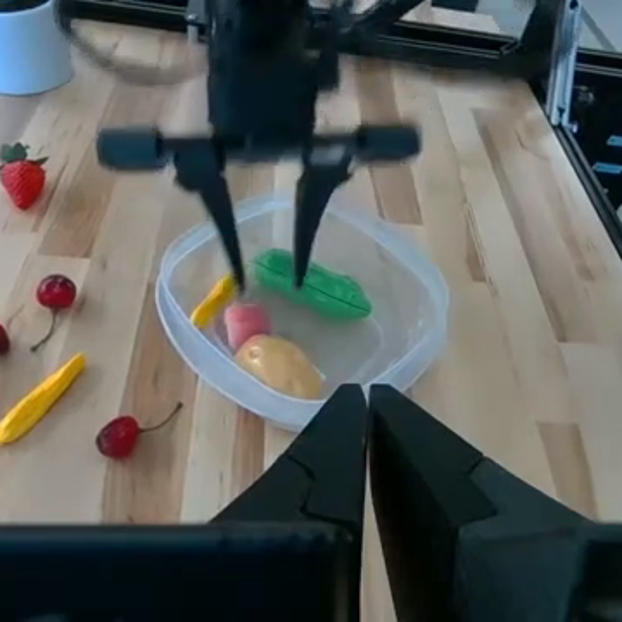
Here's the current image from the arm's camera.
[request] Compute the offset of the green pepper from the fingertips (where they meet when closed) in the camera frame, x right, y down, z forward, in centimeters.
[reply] (-1.4, -3.9, 28.2)
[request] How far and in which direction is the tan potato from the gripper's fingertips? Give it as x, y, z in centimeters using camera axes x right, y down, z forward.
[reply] (-3.6, 1.1, 23.9)
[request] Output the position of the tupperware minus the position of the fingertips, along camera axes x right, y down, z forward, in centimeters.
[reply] (6.1, -4.4, 32.4)
